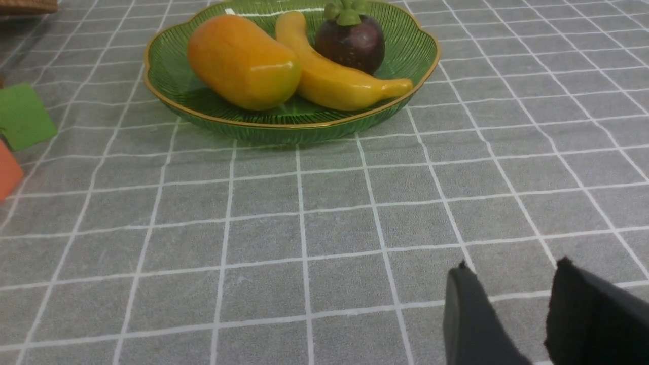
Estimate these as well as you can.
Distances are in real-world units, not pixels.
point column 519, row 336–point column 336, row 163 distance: 171mm
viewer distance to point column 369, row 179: 330mm
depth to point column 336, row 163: 344mm
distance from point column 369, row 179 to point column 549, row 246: 124mm
